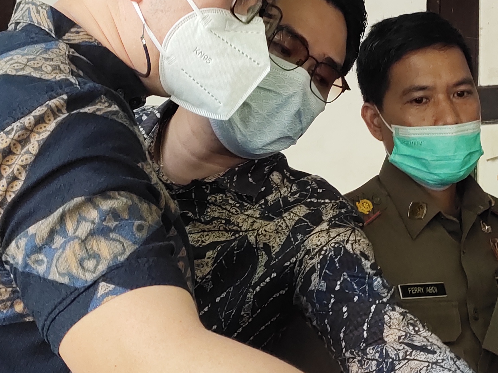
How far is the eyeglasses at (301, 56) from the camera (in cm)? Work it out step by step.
Edge pixels: (273, 34), (341, 94)
Real size ≈ 11.4 cm
Size in pixels = √((341 - 273)² + (94 - 34)²) = 91 px
Focal length ≈ 1000 px
Depth = focal length × real size / size in pixels = 1000 × 11.4 / 91 = 125.3 cm
